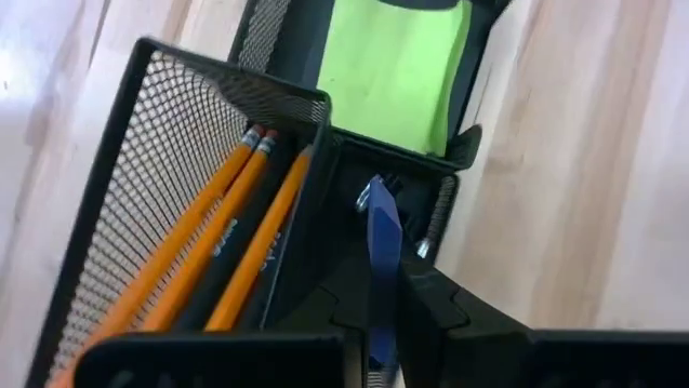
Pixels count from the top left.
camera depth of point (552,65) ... 0.188 m
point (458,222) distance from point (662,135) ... 0.119 m
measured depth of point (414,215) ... 0.183 m
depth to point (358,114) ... 0.186 m
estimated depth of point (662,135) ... 0.184 m
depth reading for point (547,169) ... 0.185 m
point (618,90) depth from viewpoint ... 0.186 m
